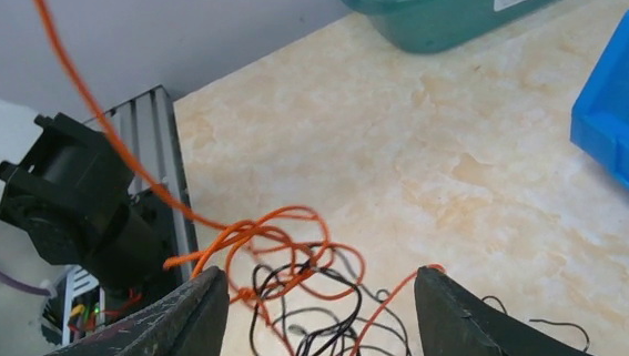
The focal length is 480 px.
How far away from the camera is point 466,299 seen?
0.355 feet

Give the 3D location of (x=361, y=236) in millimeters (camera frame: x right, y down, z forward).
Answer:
(38, 48, 387)

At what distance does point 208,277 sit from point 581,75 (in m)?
0.41

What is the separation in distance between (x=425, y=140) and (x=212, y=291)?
0.34m

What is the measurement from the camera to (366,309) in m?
0.34

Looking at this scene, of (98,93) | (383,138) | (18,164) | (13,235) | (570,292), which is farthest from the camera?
(98,93)

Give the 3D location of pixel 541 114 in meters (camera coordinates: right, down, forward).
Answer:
(0.196, -0.054, 0.406)

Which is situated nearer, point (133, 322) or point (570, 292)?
point (133, 322)

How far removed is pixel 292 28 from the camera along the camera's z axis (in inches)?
26.51

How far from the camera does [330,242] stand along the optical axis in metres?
0.39

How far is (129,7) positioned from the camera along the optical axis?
1.981 ft

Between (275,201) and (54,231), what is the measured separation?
0.601ft

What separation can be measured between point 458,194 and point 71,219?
0.942 feet

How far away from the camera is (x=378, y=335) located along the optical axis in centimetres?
32.5

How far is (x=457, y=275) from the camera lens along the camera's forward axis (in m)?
0.33

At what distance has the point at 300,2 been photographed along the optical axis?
25.83 inches

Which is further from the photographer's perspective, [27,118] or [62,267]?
[62,267]

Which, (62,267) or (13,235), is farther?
(13,235)

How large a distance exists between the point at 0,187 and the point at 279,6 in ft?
1.43

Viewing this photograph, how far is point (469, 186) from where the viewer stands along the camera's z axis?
382 mm

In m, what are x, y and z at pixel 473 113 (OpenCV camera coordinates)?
(0.145, -0.058, 0.436)

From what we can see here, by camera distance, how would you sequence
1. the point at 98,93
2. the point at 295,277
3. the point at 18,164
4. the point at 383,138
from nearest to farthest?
the point at 18,164
the point at 295,277
the point at 383,138
the point at 98,93

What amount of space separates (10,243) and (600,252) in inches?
22.67
